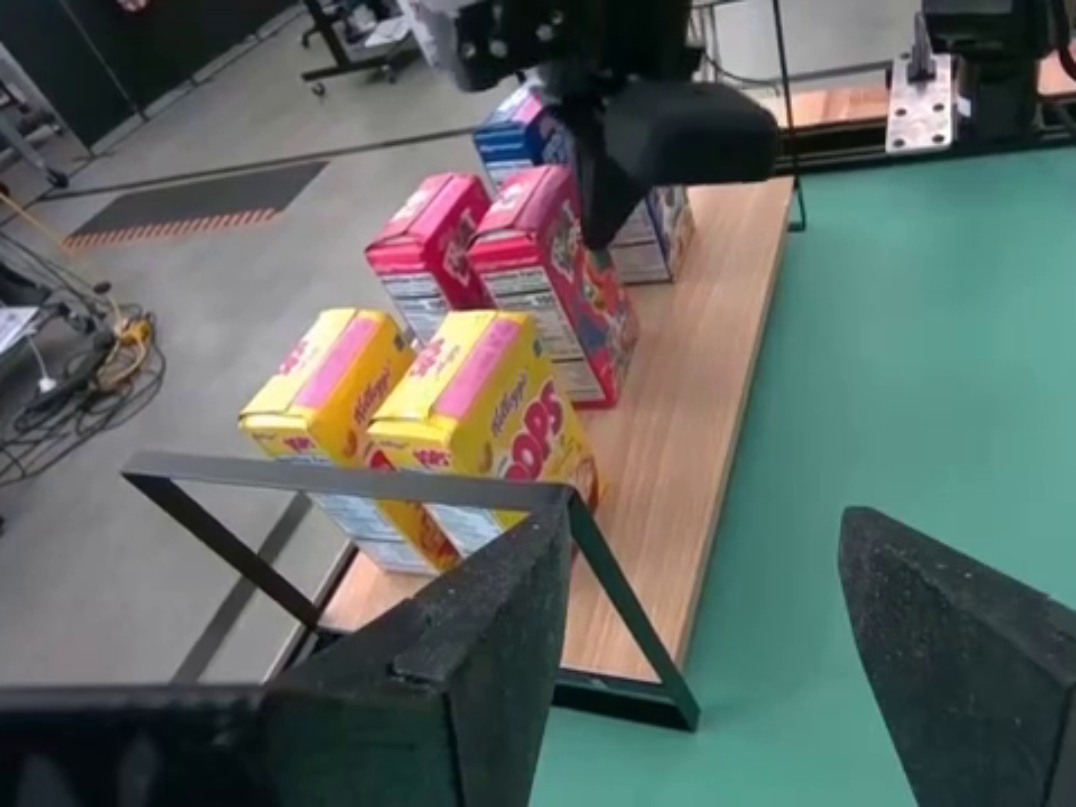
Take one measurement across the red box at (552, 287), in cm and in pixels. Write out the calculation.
Actual span ≈ 13.4 cm
Edge pixels: (504, 182), (606, 404)
Span in the image = √((606 - 504)² + (404 - 182)²) = 244 px
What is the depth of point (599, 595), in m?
0.344
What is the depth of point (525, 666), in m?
0.080
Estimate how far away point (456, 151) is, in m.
3.030
